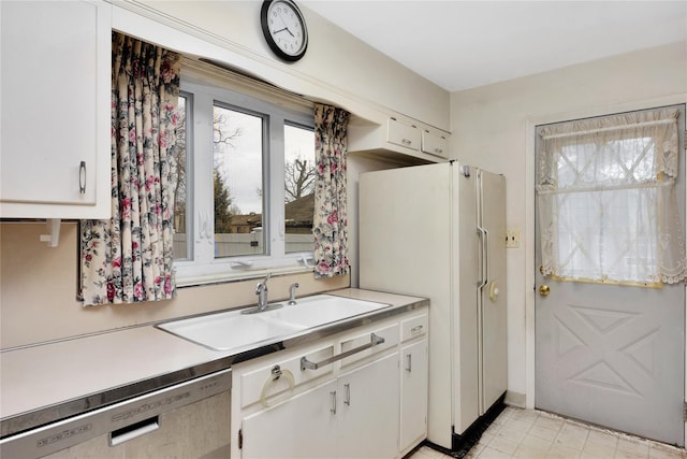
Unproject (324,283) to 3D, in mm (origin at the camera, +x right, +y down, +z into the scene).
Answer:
(-122, 350, 2525)

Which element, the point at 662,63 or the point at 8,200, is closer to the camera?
the point at 8,200

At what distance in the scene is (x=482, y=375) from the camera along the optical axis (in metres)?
2.55

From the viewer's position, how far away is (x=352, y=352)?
1.78 metres

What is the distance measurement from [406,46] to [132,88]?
1.67 m

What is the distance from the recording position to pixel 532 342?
2.92m

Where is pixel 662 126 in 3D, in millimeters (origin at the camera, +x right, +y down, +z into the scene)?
(2016, -650, 2447)

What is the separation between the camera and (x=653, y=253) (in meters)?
2.47

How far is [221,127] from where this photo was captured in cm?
207

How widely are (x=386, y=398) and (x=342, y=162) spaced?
58.1 inches

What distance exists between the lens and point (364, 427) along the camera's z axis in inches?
74.4

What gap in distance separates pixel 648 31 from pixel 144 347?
3.10 meters

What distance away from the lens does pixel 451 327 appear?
230 cm

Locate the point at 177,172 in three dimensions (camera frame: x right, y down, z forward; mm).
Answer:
(-795, -273, 1857)

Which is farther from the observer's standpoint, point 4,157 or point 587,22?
point 587,22

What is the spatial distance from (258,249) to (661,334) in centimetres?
260

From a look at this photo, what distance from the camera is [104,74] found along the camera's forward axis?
1240 millimetres

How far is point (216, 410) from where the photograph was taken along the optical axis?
4.08ft

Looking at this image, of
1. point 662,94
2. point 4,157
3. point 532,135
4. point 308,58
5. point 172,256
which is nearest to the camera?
point 4,157

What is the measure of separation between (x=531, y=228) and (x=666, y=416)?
1.42 m

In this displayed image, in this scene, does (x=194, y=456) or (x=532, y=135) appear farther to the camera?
(x=532, y=135)

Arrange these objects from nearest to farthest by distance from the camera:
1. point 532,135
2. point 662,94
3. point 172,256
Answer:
1. point 172,256
2. point 662,94
3. point 532,135

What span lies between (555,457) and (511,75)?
261 centimetres
